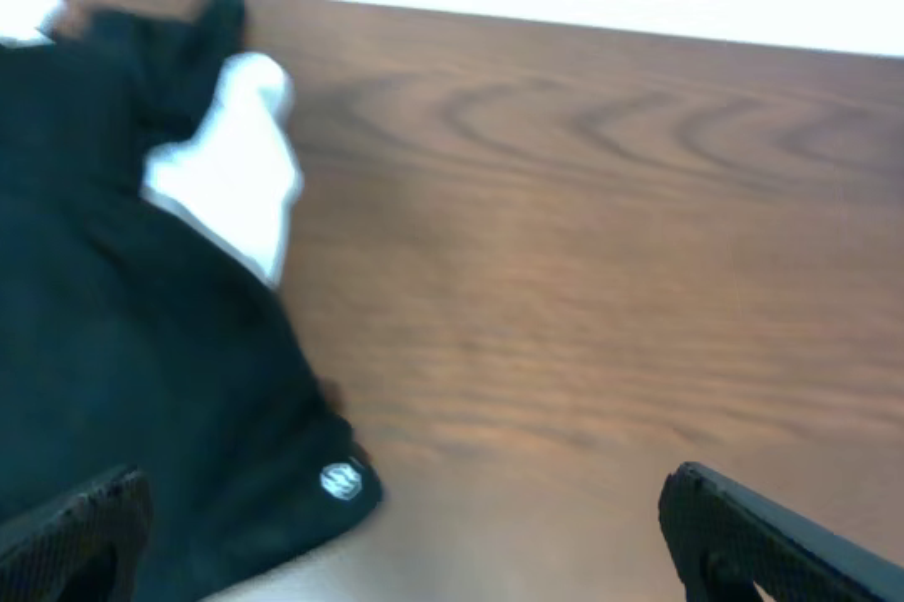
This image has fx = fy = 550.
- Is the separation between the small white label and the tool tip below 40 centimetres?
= yes
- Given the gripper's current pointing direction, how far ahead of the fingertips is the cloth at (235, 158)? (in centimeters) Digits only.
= 27.6
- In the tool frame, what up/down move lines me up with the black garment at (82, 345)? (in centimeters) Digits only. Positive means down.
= +6.4
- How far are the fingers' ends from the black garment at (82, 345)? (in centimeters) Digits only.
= 23.5
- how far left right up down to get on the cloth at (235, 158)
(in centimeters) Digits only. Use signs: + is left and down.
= [+11.0, -0.3]
